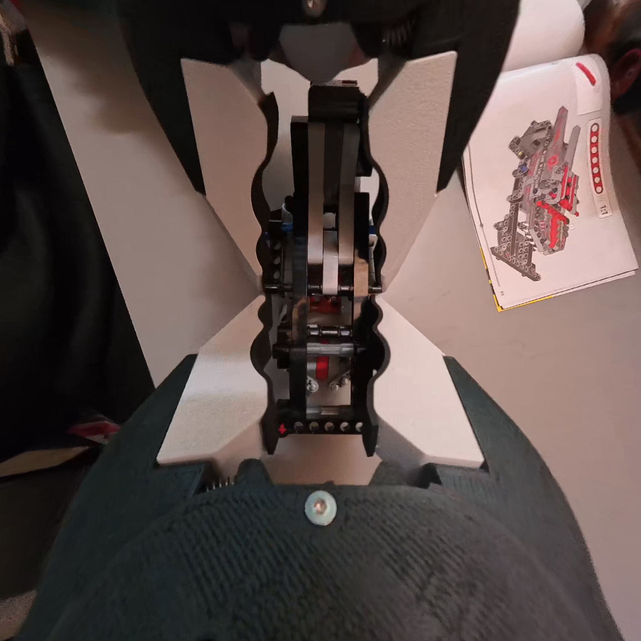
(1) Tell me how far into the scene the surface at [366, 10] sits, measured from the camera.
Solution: 6.6 cm
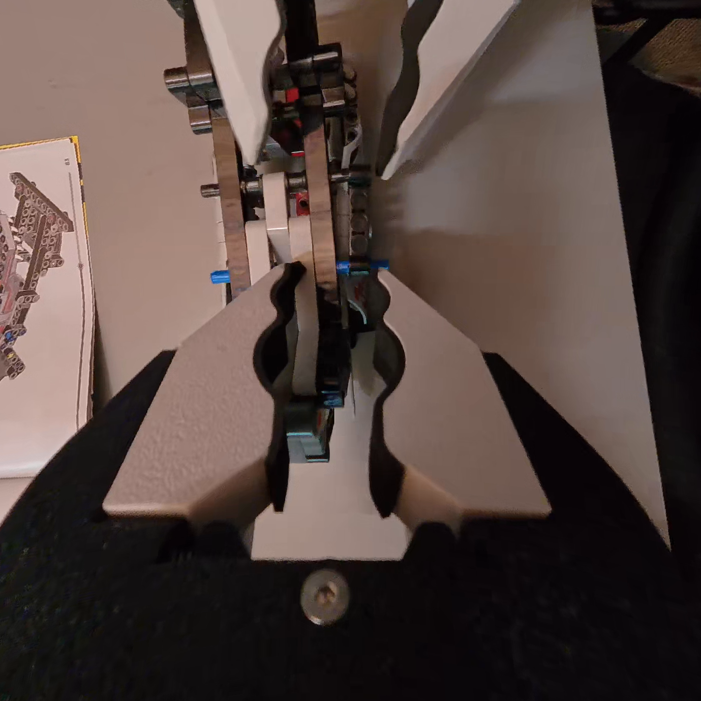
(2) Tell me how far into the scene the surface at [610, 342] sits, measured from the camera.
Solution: 21.5 cm
